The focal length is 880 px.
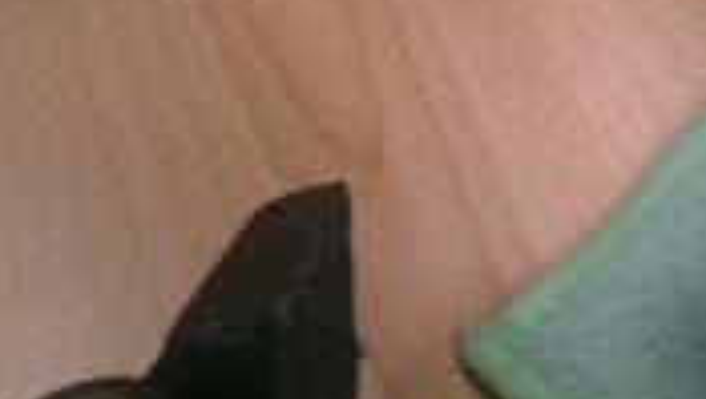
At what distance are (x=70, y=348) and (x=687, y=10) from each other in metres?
0.10

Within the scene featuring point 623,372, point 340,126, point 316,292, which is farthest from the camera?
point 340,126

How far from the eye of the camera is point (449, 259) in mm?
122

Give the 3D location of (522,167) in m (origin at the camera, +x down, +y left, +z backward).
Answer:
(-0.005, -0.025, -0.126)

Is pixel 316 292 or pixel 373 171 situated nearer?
pixel 316 292

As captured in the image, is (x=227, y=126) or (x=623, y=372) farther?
(x=227, y=126)

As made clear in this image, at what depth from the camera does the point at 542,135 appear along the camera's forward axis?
0.13m

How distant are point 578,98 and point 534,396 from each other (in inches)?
1.77

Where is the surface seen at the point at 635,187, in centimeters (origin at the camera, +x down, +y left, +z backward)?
(-0.2, -4.0, -12.0)

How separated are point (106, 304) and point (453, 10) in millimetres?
68

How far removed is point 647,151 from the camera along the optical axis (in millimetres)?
122

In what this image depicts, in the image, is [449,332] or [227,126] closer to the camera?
[449,332]

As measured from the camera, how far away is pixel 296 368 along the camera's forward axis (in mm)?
74

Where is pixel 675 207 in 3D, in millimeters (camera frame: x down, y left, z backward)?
(1, -45, -118)

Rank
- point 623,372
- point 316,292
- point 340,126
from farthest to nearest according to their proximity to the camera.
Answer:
point 340,126
point 623,372
point 316,292

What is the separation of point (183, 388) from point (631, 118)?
0.268 feet

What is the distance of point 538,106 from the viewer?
0.423 ft

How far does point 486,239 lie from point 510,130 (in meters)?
0.02

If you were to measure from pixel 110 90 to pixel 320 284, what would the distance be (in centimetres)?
7.7

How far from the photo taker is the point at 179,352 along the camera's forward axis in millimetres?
69

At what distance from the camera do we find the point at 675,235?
11.6 cm

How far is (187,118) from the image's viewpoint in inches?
5.54

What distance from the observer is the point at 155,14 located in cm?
15.0
